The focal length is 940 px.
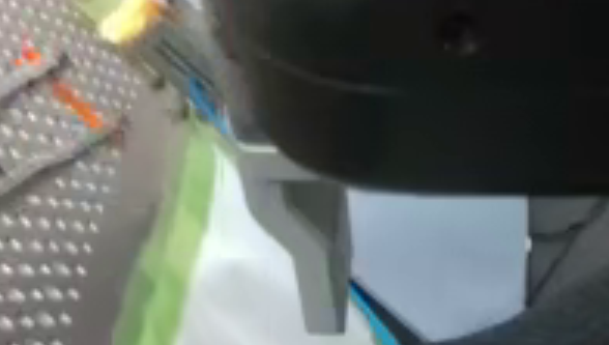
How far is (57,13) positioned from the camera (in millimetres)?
672

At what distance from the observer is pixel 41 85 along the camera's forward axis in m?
0.279

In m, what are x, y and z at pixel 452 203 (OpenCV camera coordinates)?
(0.174, 0.036, 1.110)

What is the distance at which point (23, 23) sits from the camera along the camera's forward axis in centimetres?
62.7

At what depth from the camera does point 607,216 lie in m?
1.171

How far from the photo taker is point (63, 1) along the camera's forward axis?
689 mm

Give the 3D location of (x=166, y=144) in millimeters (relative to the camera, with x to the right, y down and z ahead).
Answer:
(-98, -19, 711)

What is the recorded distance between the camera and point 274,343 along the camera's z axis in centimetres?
71.1

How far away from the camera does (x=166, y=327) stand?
0.580 metres

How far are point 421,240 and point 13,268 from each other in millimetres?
594

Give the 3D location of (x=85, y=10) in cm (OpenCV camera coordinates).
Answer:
(-15.1, -11.2, 70.9)

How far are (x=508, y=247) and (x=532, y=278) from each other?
58mm

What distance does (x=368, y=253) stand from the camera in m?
0.941

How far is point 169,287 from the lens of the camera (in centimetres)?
60.7

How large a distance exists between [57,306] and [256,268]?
0.818 ft
